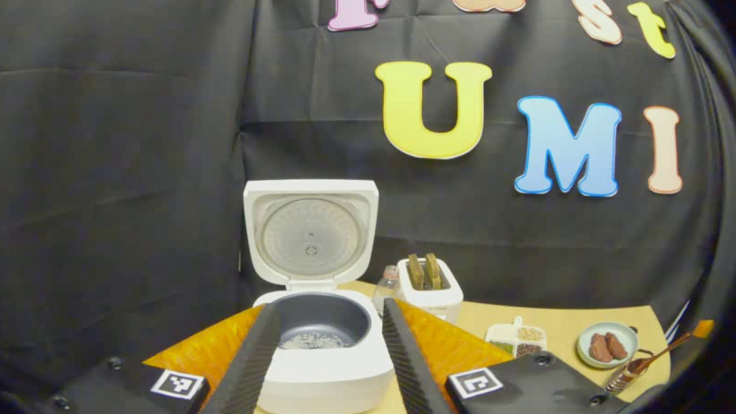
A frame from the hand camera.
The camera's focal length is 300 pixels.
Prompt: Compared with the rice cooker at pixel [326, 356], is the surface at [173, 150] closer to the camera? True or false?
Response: False.

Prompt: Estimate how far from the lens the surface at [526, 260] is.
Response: Around 83.8 cm.

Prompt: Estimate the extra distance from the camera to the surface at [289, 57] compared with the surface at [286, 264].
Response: Around 34.2 cm.

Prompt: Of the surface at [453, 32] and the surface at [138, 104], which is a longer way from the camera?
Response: The surface at [453, 32].

